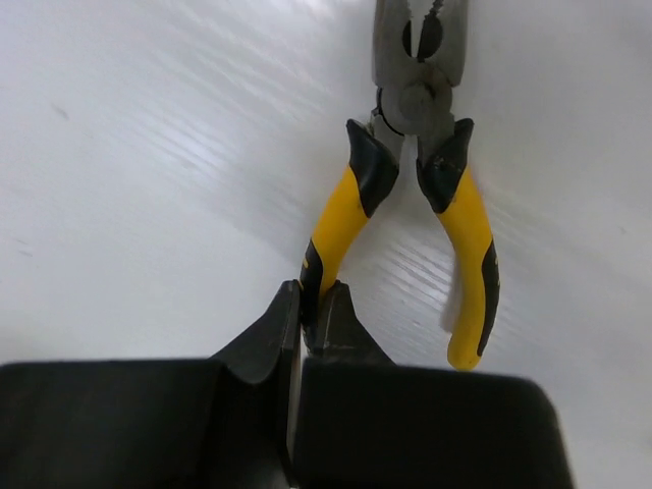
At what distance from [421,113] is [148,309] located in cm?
14.6

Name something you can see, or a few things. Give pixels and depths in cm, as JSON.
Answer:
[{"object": "pliers", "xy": [420, 102], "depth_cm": 10.6}, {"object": "white worktop", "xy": [153, 153], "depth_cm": 14.6}]

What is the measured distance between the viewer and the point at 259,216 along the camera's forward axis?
0.501 feet

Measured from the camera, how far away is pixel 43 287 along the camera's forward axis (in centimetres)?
18.5

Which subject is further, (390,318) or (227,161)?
(390,318)

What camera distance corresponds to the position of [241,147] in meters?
0.140

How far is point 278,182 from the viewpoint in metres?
0.145

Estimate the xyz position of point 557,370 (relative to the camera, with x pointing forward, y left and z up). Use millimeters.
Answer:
(170, -99, -52)

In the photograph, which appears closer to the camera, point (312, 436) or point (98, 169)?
point (312, 436)

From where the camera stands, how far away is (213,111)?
5.34 inches

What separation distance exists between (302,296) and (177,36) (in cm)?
9.2

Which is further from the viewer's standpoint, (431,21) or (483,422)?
(431,21)

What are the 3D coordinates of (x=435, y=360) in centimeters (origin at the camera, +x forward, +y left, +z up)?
(17.5, -4.8, -4.9)

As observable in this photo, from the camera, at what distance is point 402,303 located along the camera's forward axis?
163mm

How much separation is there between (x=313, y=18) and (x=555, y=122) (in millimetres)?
81

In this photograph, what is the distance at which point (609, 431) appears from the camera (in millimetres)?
183

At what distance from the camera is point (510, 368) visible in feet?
0.565

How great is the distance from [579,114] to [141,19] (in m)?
0.140
